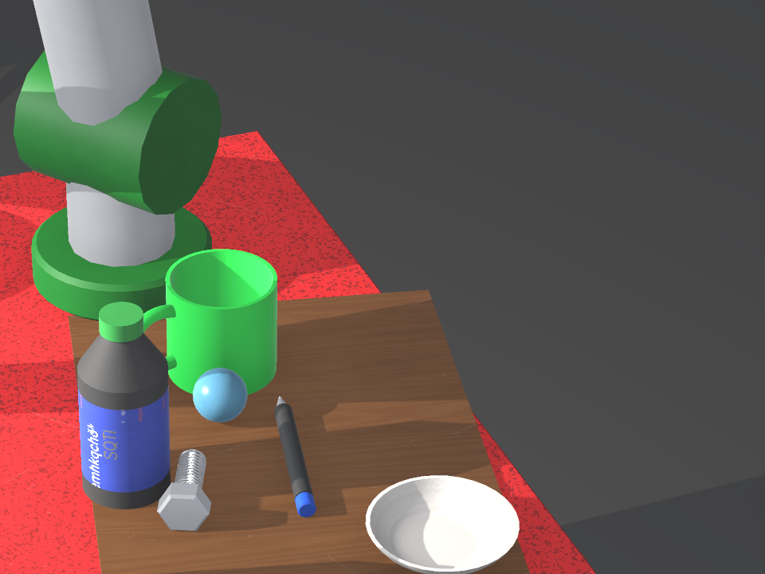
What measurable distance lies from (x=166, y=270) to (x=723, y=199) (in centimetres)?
179.5

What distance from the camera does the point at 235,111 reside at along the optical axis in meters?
3.72

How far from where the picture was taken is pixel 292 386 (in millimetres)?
1818

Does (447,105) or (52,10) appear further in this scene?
(447,105)

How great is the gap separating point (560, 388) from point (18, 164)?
935 mm

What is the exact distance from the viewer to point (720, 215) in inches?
138.05

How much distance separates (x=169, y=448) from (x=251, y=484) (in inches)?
2.59

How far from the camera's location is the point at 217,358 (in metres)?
1.78

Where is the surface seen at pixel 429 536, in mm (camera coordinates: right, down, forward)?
(33, 171, 1666)

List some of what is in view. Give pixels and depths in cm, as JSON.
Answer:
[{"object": "ball", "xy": [220, 395], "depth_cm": 175.1}, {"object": "marker", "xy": [294, 459], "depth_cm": 172.0}]

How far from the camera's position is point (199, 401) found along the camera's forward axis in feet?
5.77

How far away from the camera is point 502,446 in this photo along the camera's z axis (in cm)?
302.1

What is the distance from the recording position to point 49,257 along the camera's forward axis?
1.89m

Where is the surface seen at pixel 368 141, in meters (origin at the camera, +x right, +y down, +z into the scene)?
(-0.021, -0.220, 3.657)

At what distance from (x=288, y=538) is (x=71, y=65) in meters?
0.39

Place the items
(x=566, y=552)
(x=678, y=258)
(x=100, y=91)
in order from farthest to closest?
(x=678, y=258)
(x=100, y=91)
(x=566, y=552)

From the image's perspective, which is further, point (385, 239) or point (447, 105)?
point (447, 105)

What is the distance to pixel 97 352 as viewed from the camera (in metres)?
1.64
